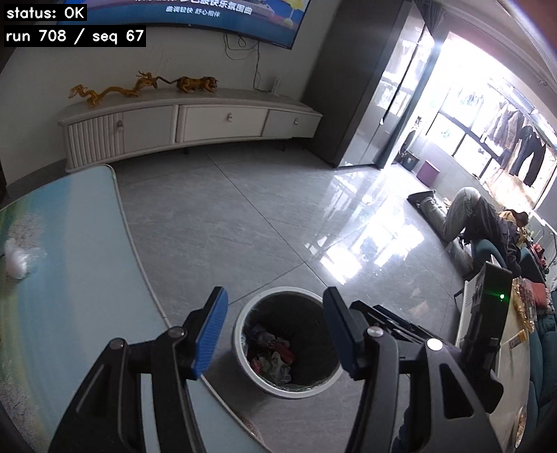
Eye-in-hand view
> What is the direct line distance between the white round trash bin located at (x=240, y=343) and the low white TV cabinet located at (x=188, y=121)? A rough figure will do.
around 108cm
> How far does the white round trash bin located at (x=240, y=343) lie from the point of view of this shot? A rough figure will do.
around 35cm
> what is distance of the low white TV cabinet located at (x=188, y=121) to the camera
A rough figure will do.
around 96cm
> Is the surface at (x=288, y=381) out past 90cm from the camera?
no
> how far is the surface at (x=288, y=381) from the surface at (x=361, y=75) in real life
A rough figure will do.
around 186cm
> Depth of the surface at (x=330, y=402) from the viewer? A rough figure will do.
around 51cm
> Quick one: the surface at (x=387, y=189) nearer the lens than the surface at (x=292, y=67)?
no
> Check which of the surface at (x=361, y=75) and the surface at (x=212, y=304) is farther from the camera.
the surface at (x=361, y=75)
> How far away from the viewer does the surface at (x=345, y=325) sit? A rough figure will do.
around 8cm
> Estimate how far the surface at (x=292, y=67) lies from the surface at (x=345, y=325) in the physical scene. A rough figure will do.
around 189cm
